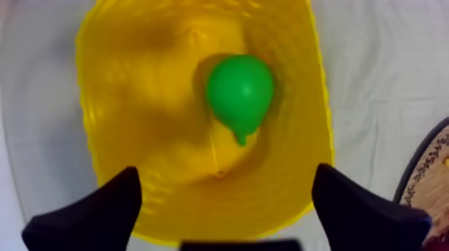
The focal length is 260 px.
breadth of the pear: 2.6 inches
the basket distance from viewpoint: 9.2 inches
